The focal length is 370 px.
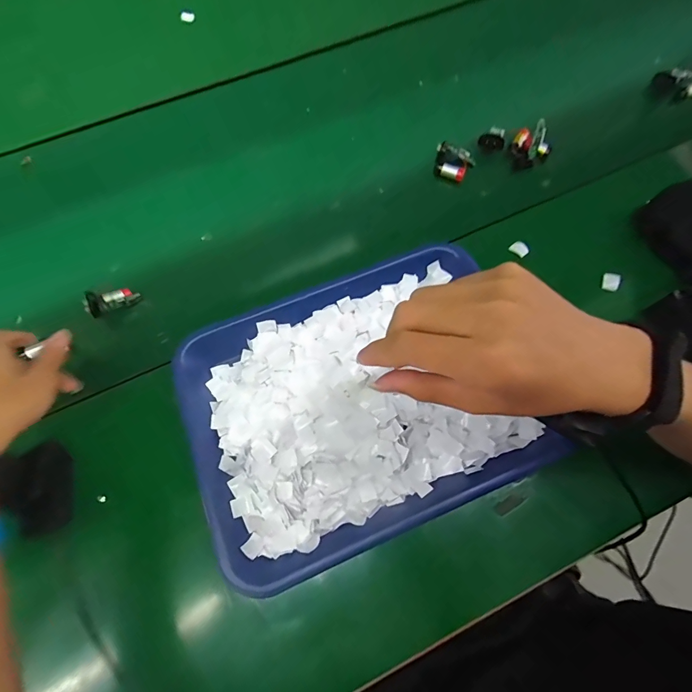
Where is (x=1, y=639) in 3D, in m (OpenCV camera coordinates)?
(-0.213, 0.181, 0.230)

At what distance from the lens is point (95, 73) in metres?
0.626

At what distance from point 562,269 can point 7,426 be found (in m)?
0.647

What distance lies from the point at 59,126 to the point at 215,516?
2.319ft

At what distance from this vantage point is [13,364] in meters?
0.316

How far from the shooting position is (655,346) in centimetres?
20.4

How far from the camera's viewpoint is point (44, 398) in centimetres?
31.2

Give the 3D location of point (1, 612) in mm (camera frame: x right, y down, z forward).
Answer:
(-218, 169, 236)

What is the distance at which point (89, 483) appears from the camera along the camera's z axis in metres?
0.425

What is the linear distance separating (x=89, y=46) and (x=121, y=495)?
713mm

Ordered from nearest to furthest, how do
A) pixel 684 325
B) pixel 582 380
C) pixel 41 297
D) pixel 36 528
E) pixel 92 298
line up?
pixel 582 380 < pixel 36 528 < pixel 684 325 < pixel 92 298 < pixel 41 297

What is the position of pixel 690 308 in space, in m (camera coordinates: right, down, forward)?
(0.335, -0.037, 0.362)

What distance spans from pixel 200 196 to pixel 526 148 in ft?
1.878

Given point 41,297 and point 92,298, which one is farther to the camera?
point 41,297

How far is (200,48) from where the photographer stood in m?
0.630

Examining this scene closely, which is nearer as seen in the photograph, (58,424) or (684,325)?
(684,325)

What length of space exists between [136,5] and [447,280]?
27.32 inches

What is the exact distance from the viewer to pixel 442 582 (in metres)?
0.426

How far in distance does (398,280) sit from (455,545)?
0.315 meters

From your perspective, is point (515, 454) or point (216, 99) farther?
point (216, 99)

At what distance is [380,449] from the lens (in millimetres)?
359

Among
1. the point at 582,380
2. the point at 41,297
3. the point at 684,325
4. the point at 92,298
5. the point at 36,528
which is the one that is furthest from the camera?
the point at 41,297

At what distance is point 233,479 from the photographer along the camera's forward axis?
0.346 metres
